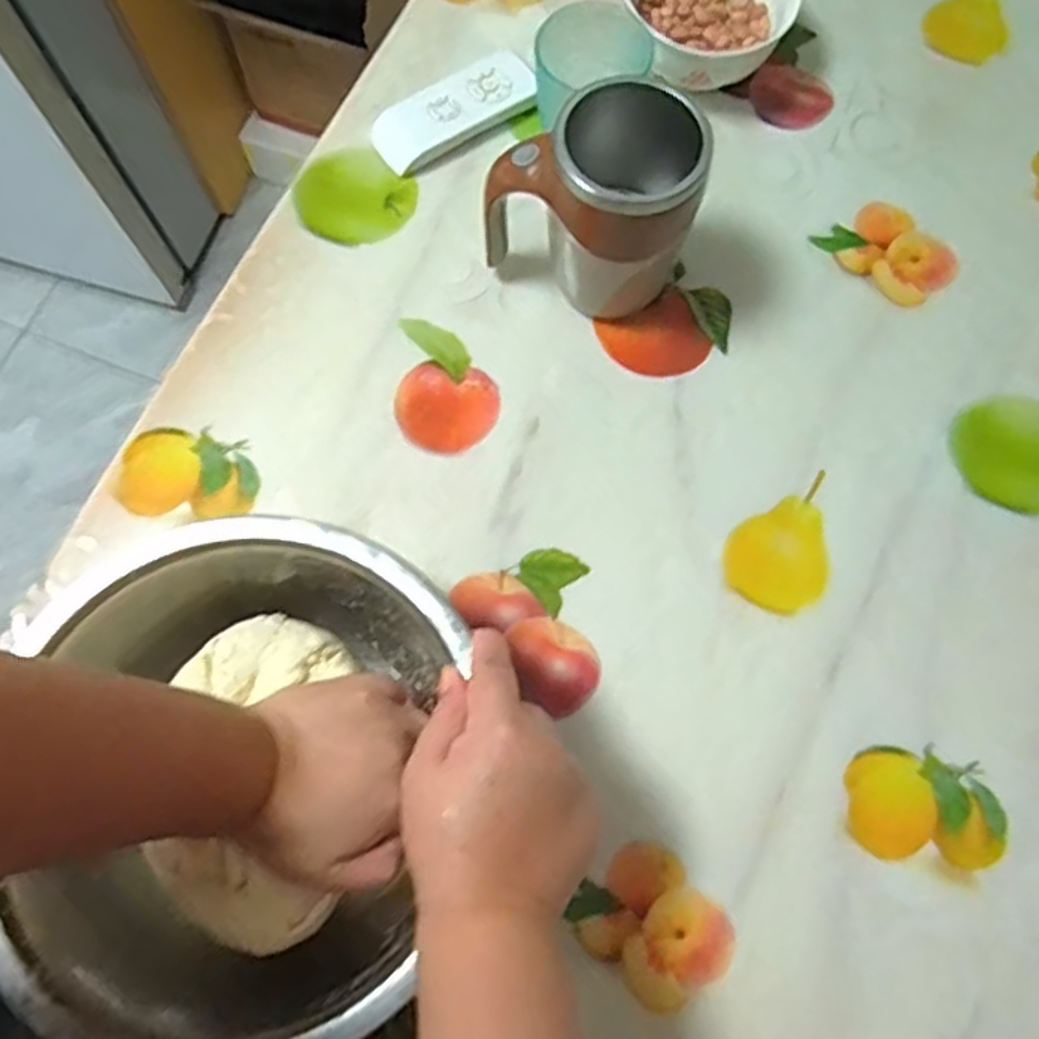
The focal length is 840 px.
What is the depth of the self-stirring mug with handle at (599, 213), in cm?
53.1
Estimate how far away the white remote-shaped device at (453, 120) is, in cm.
63.5
